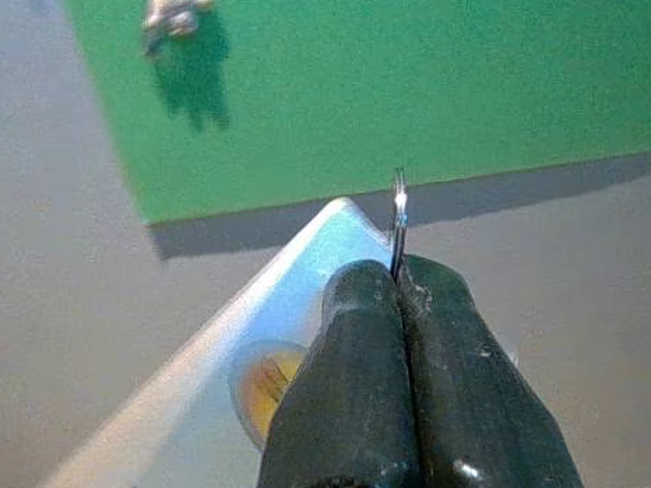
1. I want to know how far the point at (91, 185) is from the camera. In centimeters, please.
53.4 cm
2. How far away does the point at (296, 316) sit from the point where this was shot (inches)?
4.7 in
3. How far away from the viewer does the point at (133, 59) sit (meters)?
0.462 m
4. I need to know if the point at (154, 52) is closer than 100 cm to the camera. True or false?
true
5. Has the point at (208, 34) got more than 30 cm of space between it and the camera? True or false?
true
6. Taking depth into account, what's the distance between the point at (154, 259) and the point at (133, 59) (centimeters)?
20.3 cm
